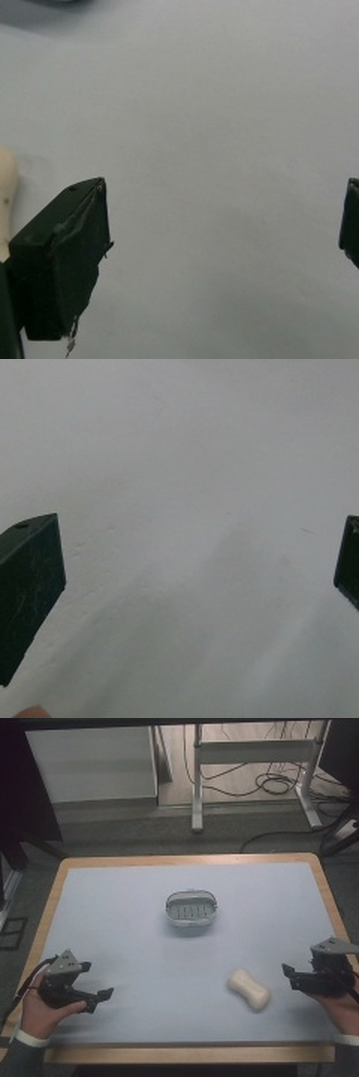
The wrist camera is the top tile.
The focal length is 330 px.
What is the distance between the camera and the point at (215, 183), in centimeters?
18.0 centimetres.
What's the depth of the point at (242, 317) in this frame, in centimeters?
14.5 centimetres.
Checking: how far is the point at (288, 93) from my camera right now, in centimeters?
21.6 centimetres.
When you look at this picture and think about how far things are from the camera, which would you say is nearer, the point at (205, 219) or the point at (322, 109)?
The point at (205, 219).
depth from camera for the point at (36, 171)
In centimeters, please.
18.5 centimetres.
